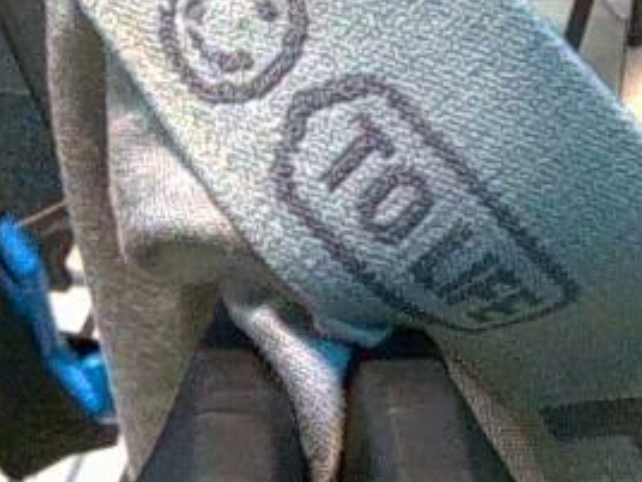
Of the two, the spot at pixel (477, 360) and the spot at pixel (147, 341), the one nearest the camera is the spot at pixel (477, 360).
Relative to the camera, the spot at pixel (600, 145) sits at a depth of 74 millimeters.
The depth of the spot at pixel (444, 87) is 72 millimeters.
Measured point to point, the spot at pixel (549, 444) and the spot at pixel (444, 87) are 35 millimeters apart.
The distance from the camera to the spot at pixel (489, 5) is 71 millimeters.
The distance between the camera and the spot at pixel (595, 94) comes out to 74 millimeters.
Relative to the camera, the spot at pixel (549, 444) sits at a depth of 87 millimeters.
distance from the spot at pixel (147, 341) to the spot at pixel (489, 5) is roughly 57 millimeters
